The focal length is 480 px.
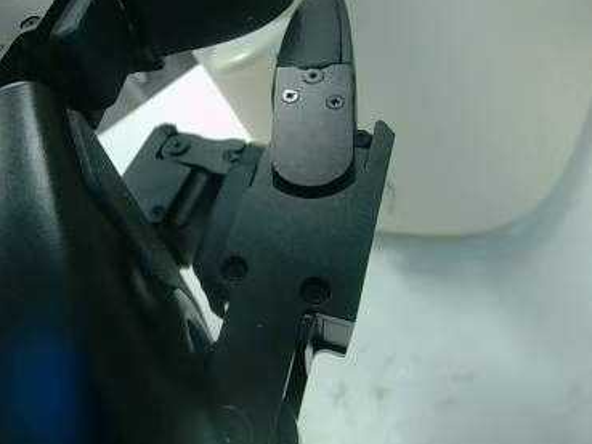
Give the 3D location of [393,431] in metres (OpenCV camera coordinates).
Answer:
(0.037, 0.082, 0.198)

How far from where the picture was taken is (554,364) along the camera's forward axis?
19.1 cm

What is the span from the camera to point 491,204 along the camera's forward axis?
0.706ft

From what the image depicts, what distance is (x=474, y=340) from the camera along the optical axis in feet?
0.685

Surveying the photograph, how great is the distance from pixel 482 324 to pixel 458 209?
0.160 feet

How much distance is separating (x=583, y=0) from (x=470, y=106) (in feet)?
0.325

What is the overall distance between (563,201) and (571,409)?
9.4 cm

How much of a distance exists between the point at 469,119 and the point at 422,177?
0.030 meters

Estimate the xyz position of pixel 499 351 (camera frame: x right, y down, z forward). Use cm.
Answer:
(7.8, 5.0, 20.1)

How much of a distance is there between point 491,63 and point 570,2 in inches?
2.81

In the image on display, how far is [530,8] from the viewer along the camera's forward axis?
19.4cm

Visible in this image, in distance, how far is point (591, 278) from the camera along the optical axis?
206 mm

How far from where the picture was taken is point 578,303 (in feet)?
0.661

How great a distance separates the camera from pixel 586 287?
0.204 metres

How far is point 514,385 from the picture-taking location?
19.2 centimetres

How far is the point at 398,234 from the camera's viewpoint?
25.4 cm

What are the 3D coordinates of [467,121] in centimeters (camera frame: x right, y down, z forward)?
(6.3, -3.8, 19.1)

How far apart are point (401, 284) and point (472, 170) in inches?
2.56
